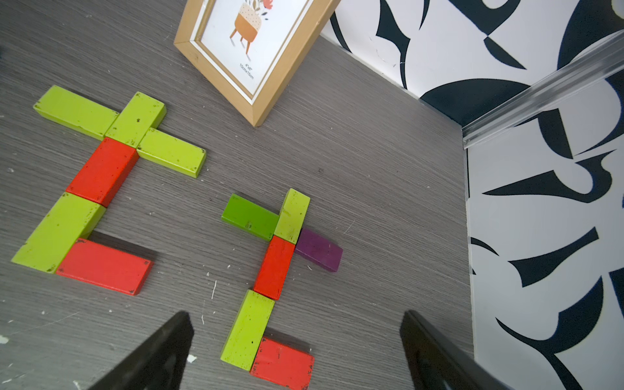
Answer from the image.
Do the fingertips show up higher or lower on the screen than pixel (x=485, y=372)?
Higher
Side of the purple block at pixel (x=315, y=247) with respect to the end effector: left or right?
right
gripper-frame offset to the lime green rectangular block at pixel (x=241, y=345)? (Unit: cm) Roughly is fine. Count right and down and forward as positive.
(-6, 12, 6)
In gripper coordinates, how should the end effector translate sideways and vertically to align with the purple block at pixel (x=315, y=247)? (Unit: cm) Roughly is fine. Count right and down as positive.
(2, 8)
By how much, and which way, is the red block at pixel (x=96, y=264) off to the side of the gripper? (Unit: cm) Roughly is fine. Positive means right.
-18
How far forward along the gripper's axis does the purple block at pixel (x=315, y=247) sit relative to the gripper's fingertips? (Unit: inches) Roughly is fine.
6
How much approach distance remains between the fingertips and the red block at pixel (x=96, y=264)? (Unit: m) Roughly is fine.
0.08
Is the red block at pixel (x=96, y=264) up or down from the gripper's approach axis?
down
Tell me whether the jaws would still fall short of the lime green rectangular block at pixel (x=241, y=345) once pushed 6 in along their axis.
No
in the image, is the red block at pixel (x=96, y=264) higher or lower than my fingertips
Higher
